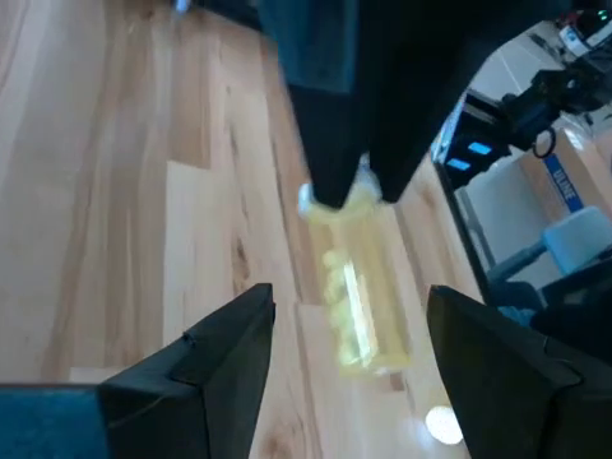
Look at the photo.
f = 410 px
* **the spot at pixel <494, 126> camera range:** 61.7 cm
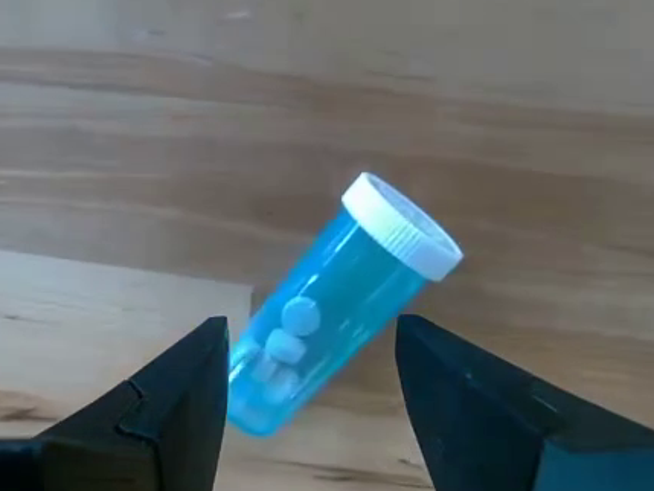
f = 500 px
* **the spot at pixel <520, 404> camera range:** 7.0 cm
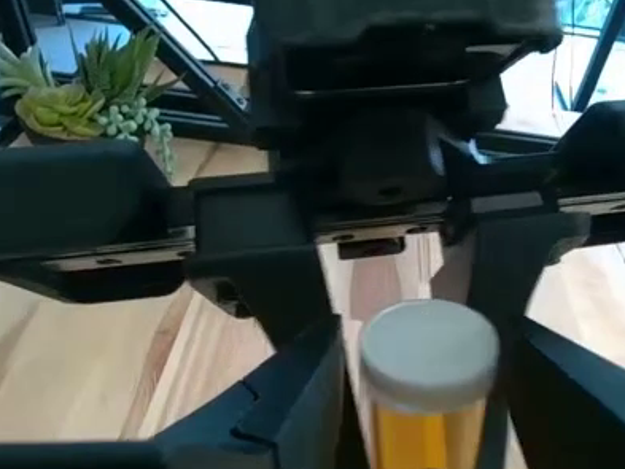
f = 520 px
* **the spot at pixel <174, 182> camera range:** 51.4 cm
